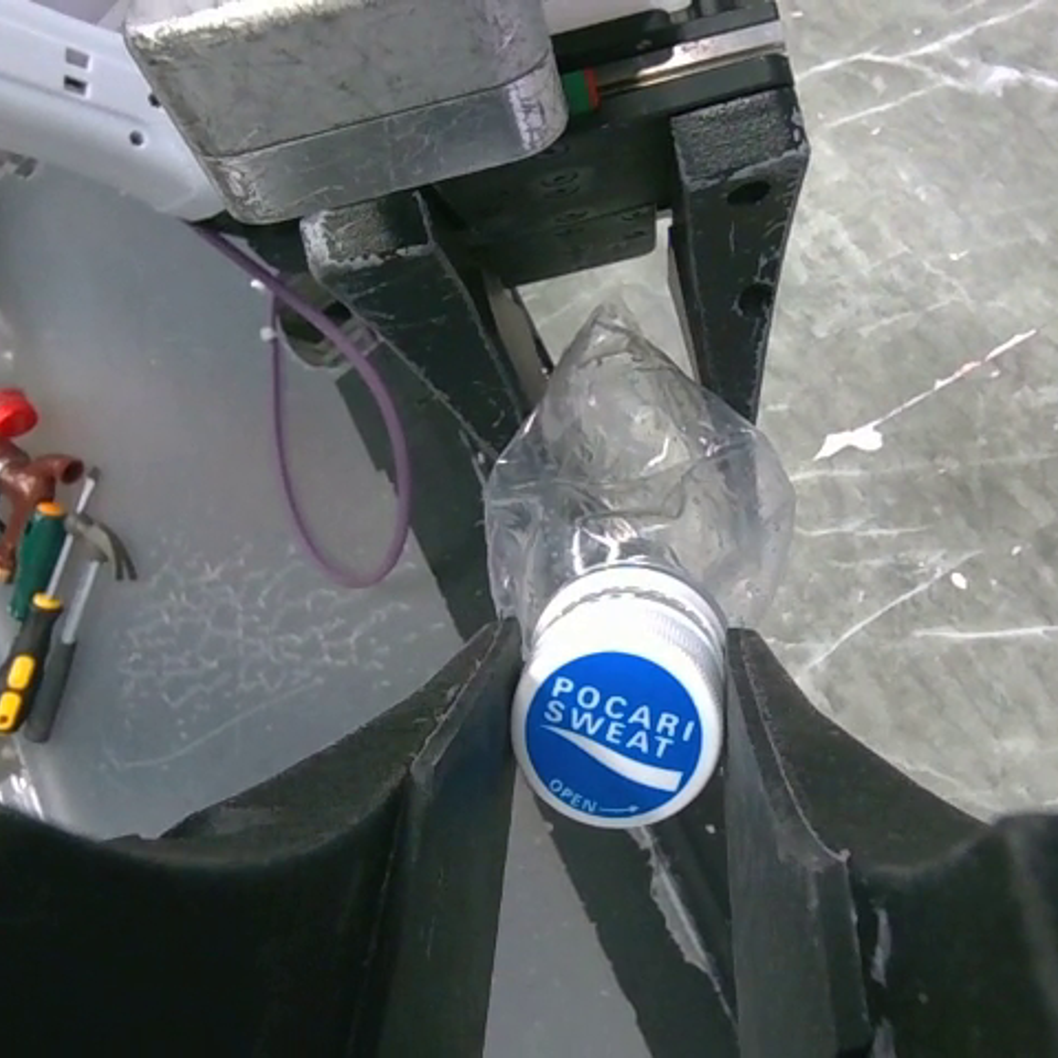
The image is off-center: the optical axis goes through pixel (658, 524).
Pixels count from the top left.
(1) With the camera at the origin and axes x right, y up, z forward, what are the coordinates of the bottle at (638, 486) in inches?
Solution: (-0.2, 0.3, 7.2)
